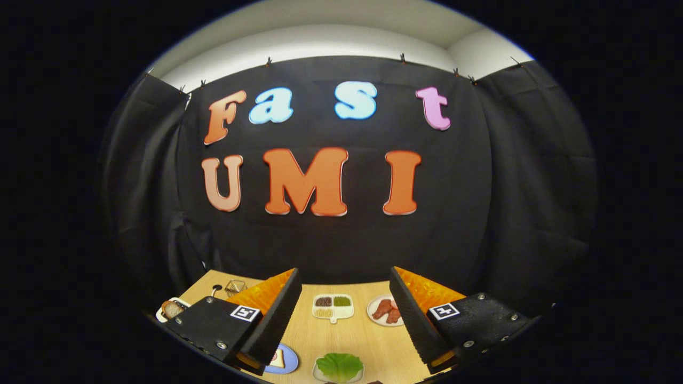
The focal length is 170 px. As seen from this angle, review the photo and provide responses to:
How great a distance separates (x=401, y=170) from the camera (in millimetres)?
676

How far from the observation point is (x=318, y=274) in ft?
2.611

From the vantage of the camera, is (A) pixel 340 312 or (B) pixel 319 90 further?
(B) pixel 319 90

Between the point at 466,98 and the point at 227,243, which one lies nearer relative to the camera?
the point at 466,98

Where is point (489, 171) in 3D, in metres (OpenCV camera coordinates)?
(0.730, -0.162, 0.667)

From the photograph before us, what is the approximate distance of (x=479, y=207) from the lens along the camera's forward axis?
2.308ft

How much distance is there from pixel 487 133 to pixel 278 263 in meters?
1.366

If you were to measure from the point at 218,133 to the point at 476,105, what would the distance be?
1.382 metres

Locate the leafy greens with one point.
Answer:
[340,366]

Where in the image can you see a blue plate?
(289,364)

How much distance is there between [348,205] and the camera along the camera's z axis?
0.714 metres

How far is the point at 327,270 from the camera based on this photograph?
30.99 inches

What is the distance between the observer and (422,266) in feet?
2.532

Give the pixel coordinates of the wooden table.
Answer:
[373, 341]

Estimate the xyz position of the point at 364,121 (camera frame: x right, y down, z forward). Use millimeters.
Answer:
(71, -353, 633)

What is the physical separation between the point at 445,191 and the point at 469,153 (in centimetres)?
25.4

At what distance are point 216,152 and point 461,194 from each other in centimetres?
122.1

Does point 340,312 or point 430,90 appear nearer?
point 340,312

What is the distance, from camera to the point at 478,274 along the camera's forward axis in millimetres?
713

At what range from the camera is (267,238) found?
768mm
